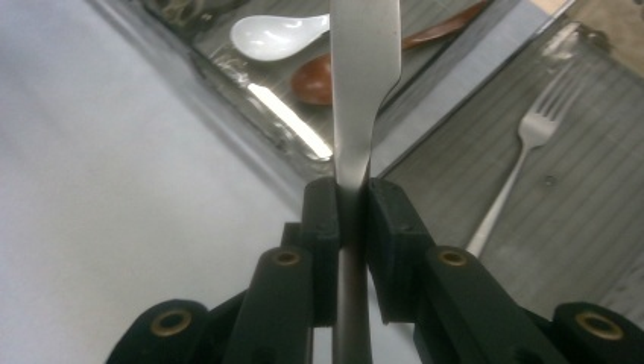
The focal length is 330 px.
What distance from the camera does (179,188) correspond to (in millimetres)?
242

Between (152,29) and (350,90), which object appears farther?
(152,29)

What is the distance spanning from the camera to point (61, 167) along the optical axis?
0.814 ft

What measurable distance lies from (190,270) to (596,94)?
1.085ft

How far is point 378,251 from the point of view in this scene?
79 millimetres

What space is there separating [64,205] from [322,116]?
0.662ft

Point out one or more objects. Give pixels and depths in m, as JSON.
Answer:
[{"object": "knife", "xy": [365, 91], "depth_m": 0.086}, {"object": "brown spoon", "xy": [315, 79], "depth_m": 0.234}, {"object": "fork", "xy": [523, 152], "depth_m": 0.241}, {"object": "white spoon", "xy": [277, 34], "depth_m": 0.252}]

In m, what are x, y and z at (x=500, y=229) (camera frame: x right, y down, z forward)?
(0.124, 0.033, 0.229)

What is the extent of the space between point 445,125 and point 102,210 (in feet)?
0.86

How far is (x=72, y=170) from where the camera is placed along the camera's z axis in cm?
24.8

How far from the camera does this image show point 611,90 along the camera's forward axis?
255 millimetres

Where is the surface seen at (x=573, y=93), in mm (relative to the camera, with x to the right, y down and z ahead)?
(196, -69, 255)

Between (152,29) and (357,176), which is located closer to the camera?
(357,176)

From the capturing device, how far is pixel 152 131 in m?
0.26

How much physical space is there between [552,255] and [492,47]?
166 mm

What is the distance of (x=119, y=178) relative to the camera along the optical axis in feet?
0.81

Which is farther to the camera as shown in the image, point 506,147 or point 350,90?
point 506,147

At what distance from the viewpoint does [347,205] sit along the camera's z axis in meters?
0.09
